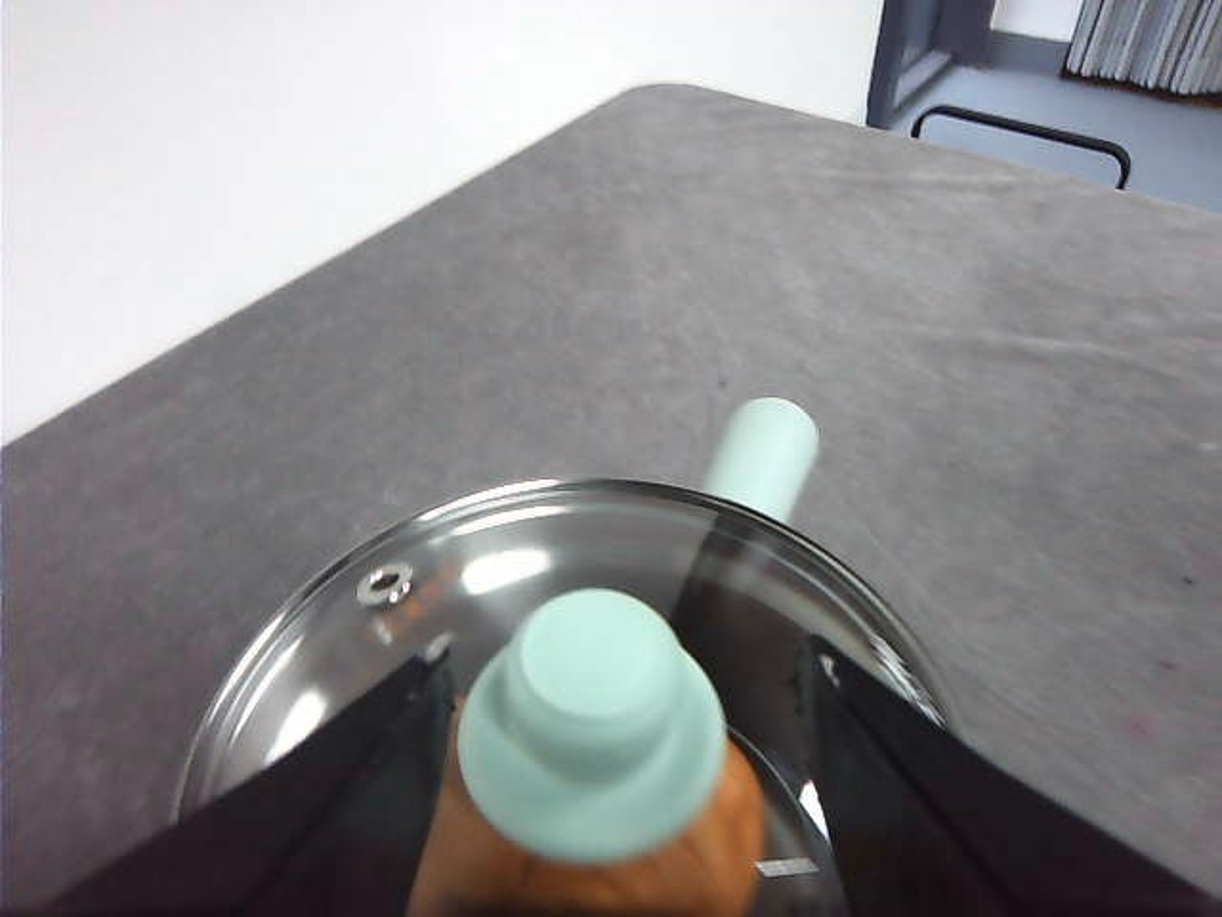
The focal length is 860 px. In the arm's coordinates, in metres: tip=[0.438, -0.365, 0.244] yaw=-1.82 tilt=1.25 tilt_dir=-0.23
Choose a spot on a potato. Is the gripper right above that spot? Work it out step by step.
Potato: at (737, 831)
Where the gripper would land: (648, 829)
Gap right in the image: about 0.019 m
Gap up in the image: about 0.019 m
Image right, in the arm's axes = (cos(yaw), sin(yaw)) = (cos(-1.82), sin(-1.82)) = (-0.247, -0.969)
Image up, in the arm's axes = (-sin(yaw), cos(yaw)) = (0.969, -0.247)
Move = gap right * image right + gap up * image up = 0.019 * (-0.247, -0.969) + 0.019 * (0.969, -0.247) = (0.014, -0.023) m
Goal = tip + move = (0.438, -0.365) + (0.014, -0.023) = (0.452, -0.388) m
Distance to move = sqrt(0.014^2 + (-0.023)^2) = 0.027 m
Lined up (within 0.02 m)? 0.027 >= 0.02, so no
